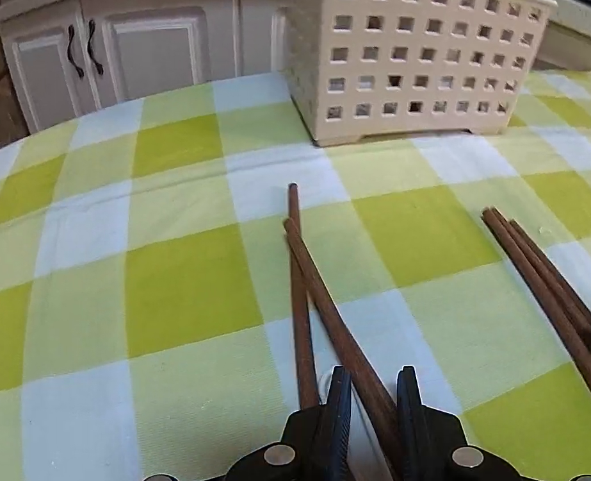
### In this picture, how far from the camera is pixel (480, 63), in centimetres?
~20.2 cm

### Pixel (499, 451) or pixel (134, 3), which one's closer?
pixel (499, 451)

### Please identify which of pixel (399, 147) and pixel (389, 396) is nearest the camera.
pixel (389, 396)

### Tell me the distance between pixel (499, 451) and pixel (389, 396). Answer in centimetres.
~4.5 cm

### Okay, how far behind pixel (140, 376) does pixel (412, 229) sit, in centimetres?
~4.7 cm

